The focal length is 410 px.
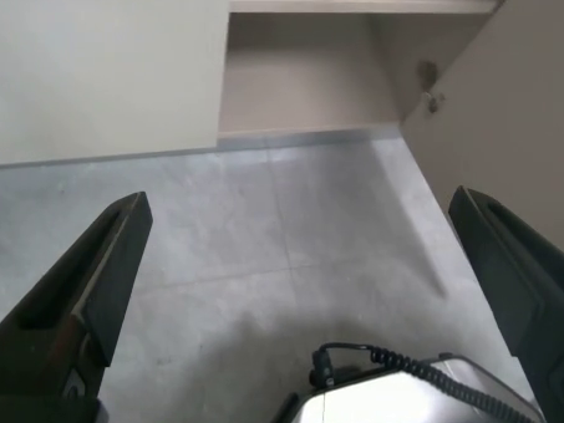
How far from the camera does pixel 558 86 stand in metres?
0.550

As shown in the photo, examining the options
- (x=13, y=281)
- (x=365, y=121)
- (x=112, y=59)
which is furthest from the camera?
(x=365, y=121)

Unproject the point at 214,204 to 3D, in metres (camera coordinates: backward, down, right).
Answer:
(-0.784, -0.014, -0.130)

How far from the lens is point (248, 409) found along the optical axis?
0.694 m

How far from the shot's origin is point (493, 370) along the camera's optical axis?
0.833 meters

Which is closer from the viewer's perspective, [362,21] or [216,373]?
[216,373]

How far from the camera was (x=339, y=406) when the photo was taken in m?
0.506

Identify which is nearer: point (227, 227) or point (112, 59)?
point (112, 59)

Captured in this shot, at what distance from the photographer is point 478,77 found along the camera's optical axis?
674 millimetres

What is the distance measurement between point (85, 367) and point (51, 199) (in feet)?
2.408

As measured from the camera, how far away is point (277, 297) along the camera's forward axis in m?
0.768

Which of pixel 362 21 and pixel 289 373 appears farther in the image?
pixel 362 21

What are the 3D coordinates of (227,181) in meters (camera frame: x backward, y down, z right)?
(-0.799, -0.060, -0.108)

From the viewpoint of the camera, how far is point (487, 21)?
2.052ft

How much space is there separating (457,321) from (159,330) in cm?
59.7

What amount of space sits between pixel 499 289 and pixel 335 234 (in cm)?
72.2

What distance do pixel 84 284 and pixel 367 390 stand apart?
0.501 meters

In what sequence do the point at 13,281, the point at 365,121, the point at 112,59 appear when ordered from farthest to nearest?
the point at 365,121 > the point at 13,281 > the point at 112,59

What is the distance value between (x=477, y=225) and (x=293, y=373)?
26.56 inches

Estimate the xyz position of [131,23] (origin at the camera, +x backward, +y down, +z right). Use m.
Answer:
(-0.412, -0.191, -0.153)

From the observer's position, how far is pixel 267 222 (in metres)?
0.801

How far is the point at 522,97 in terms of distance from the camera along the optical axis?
2.010 ft

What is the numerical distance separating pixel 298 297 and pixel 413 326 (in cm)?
24.9
